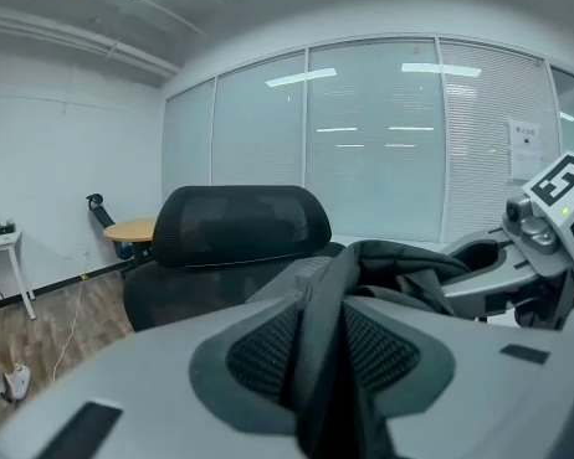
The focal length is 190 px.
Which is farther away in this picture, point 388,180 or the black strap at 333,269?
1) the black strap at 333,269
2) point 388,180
2

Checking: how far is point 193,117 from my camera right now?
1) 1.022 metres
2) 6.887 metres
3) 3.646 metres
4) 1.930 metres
4

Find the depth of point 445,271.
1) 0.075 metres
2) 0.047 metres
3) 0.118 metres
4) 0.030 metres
3

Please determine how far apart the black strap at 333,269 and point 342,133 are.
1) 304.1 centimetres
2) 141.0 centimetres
2

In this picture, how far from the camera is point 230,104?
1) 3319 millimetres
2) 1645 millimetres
2

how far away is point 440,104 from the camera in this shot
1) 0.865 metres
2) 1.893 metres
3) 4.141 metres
1

